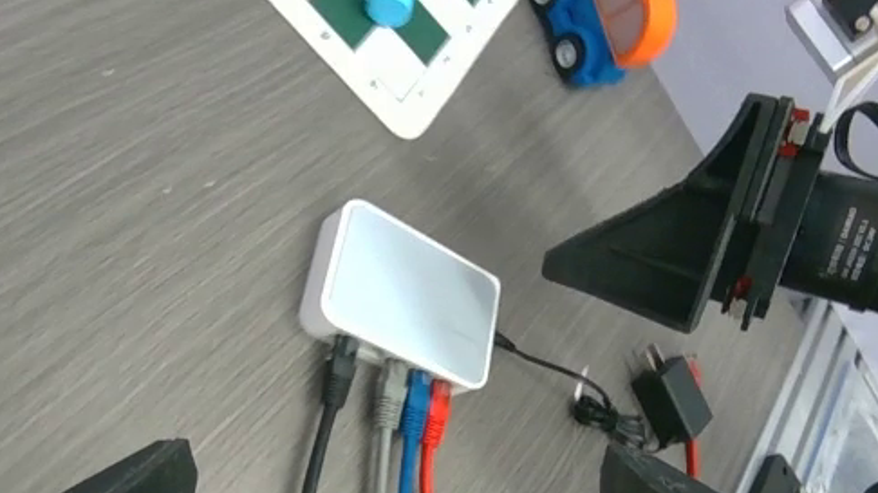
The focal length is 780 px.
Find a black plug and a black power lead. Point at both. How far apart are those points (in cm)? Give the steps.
Black plug: pixel (665, 385), depth ≈ 50.9 cm
Black power lead: pixel (342, 358), depth ≈ 37.0 cm
Difference across the image ≈ 20.0 cm
Depth difference = 50.9 − 37.0 = 13.9 cm
Distance = √(difference across the image² + depth difference²) = √(20.0² + 13.9²) = 24.4 cm
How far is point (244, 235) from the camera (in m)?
0.369
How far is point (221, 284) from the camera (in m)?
0.357
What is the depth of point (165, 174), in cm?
35.2
